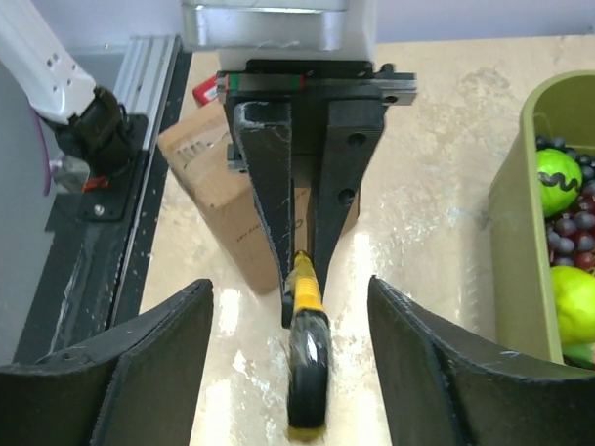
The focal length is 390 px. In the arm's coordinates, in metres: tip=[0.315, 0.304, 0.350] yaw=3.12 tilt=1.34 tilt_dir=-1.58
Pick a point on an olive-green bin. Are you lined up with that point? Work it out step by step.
Olive-green bin: at (561, 108)
Going straight down, the gripper lands at: (288, 286)
Error right in the image ≈ 0.291 m
Error up in the image ≈ 0.272 m
Image right, in the arm's axes = (cos(yaw), sin(yaw)) = (cos(3.12), sin(3.12)) = (-1.000, 0.022)
Image up, in the arm's axes = (-sin(yaw), cos(yaw)) = (-0.022, -1.000)
Move = error right × image right + error up × image up = 0.291 × (-1.000, 0.022) + 0.272 × (-0.022, -1.000) = (-0.297, -0.266) m
New position = tip + move = (0.315, 0.304) + (-0.297, -0.266) = (0.018, 0.038) m
Length of the move = √((-0.297)² + (-0.266)²) = 0.399 m
Lined up (within 0.02 m)? 0.399 ≥ 0.02, so no
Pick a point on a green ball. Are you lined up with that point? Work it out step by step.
Green ball: at (559, 171)
Going straight down, the gripper lands at: (288, 286)
Error right in the image ≈ 0.280 m
Error up in the image ≈ 0.201 m
Image right, in the arm's axes = (cos(yaw), sin(yaw)) = (cos(3.12), sin(3.12)) = (-1.000, 0.022)
Image up, in the arm's axes = (-sin(yaw), cos(yaw)) = (-0.022, -1.000)
Move = error right × image right + error up × image up = 0.280 × (-1.000, 0.022) + 0.201 × (-0.022, -1.000) = (-0.284, -0.195) m
New position = tip + move = (0.315, 0.304) + (-0.284, -0.195) = (0.031, 0.109) m
Length of the move = √((-0.284)² + (-0.195)²) = 0.345 m
Lined up (within 0.02 m)? 0.345 ≥ 0.02, so no
